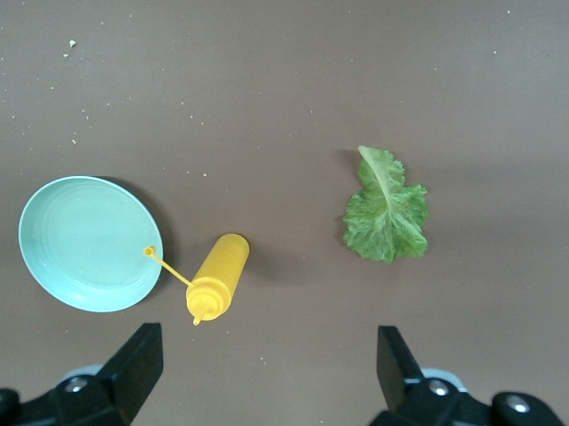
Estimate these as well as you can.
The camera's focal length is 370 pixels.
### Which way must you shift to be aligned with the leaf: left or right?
Right.

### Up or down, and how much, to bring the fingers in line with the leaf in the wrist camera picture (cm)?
Up 0.6 centimetres.

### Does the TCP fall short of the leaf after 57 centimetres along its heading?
No.

